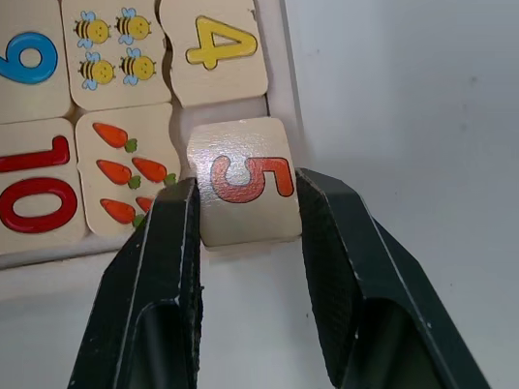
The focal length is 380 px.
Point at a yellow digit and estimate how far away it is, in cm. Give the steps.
Position in the image: (244, 44)
Opposite edges: (216, 65), (229, 26)
Apparent span = sqrt((229 - 216)**2 + (65 - 26)**2) = 41 px
Real span ~ 1.2 cm
Distance = focal length * real span / apparent span = 380 * 1.2 / 41 = 11.1 cm
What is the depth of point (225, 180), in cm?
9.8
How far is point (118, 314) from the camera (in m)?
0.060
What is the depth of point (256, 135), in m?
0.102
